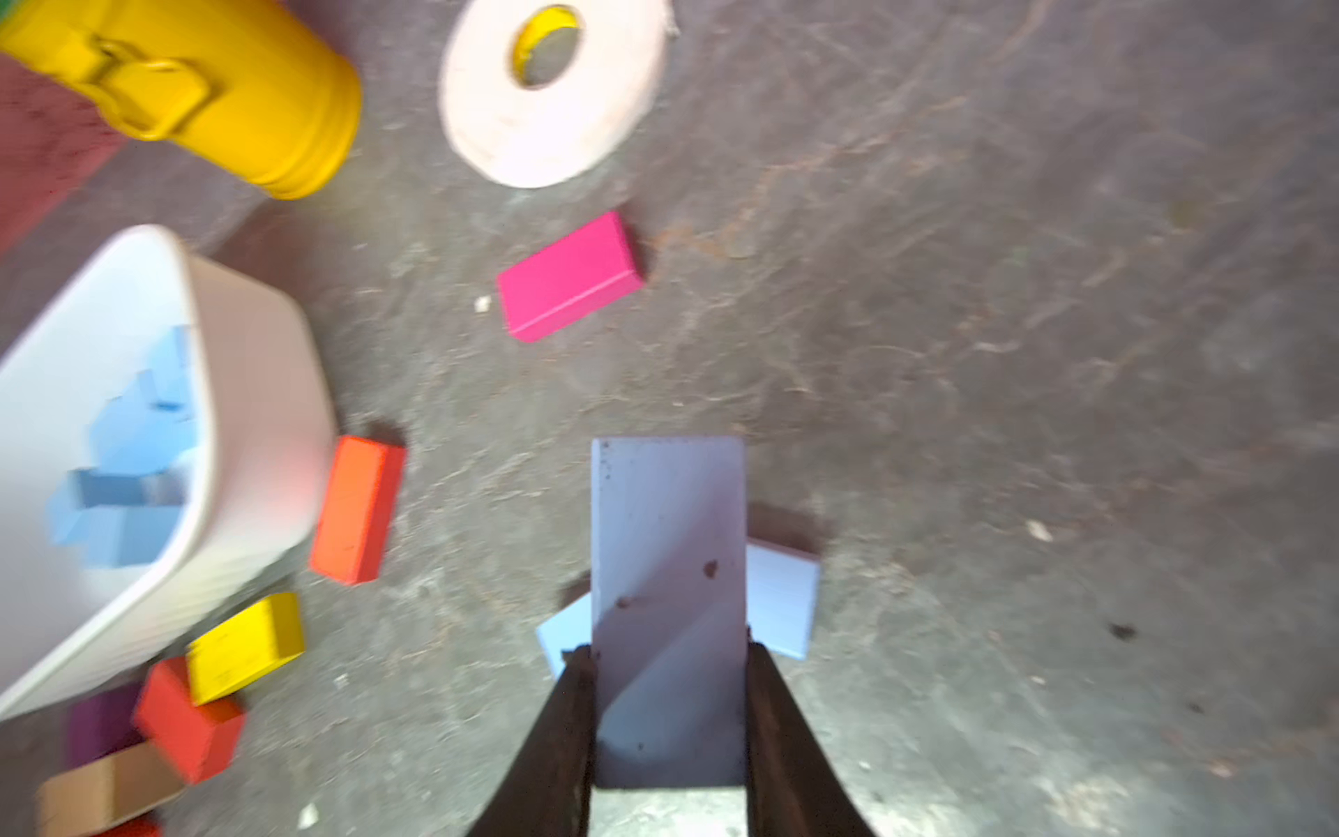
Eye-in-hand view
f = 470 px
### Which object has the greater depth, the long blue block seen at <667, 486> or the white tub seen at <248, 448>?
the white tub

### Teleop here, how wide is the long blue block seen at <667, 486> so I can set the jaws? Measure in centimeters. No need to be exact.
3 centimeters

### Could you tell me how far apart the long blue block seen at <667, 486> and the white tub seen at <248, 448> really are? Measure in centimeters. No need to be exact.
20 centimeters

